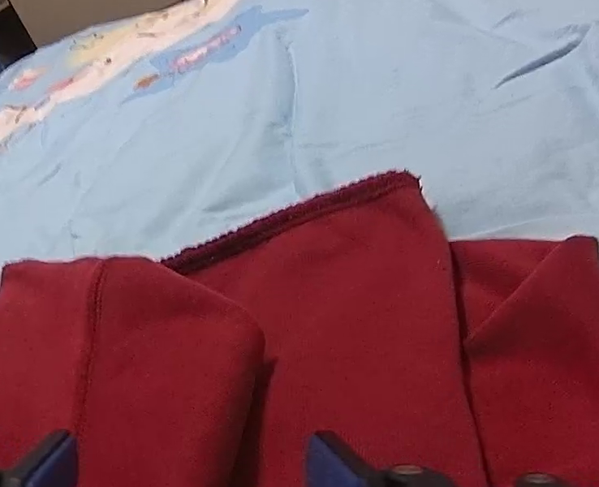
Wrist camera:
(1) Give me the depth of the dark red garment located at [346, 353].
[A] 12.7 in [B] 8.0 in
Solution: [B] 8.0 in
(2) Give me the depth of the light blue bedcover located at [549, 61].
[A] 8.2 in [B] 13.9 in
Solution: [B] 13.9 in
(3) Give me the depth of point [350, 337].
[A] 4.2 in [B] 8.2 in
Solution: [B] 8.2 in
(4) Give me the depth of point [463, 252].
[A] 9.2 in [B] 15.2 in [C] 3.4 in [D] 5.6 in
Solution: [A] 9.2 in
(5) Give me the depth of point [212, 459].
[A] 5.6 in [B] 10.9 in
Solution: [A] 5.6 in
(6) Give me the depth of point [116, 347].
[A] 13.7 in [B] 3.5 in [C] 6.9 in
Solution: [C] 6.9 in
